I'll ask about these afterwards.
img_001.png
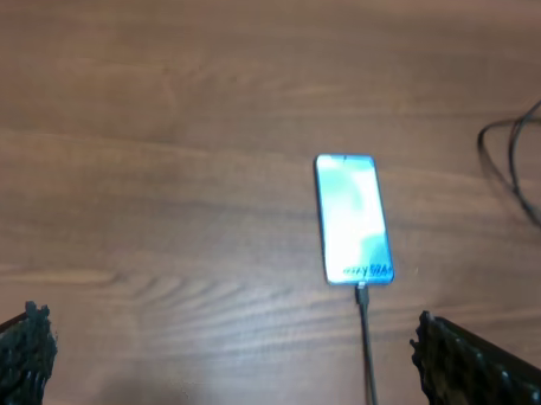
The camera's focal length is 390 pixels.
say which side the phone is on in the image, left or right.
Right.
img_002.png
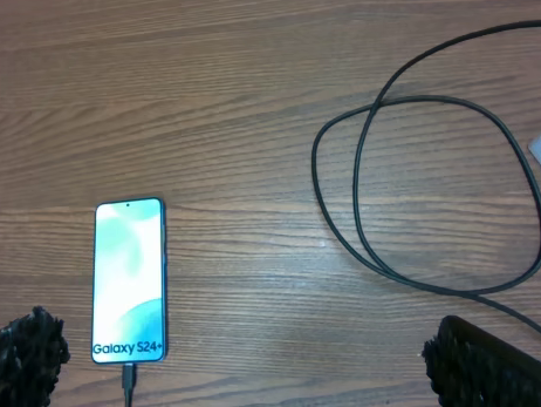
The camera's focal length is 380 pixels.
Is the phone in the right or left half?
Left.
